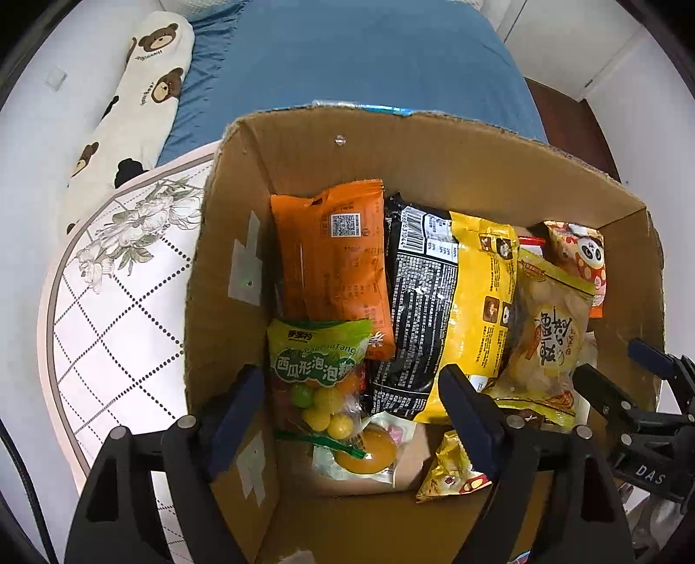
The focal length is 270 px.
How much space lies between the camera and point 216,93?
1.803ft

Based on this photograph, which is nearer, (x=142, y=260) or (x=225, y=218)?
(x=225, y=218)

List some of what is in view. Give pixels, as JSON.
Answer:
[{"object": "round patterned table", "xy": [109, 304]}, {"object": "bear-print pillow", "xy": [148, 74]}]

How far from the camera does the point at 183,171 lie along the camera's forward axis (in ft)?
0.738

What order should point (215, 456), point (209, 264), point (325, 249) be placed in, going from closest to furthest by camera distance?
1. point (215, 456)
2. point (209, 264)
3. point (325, 249)

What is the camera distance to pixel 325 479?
170mm

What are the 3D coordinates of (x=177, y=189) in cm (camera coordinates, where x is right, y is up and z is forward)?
(-16.2, 9.9, 20.5)

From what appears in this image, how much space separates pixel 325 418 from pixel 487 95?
848mm

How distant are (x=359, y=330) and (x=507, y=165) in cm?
13.0

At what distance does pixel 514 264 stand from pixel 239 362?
7.66 inches

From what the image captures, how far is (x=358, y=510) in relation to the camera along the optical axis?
0.497ft

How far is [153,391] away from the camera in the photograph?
157 millimetres

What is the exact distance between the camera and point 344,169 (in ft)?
0.455

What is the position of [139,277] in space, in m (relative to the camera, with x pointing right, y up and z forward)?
(-0.167, 0.013, 0.168)

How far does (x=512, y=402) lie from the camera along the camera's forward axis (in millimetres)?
146

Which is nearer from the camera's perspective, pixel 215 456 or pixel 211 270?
pixel 215 456

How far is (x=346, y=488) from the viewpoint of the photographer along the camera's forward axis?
17.0 centimetres

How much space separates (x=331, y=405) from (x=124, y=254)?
213 millimetres
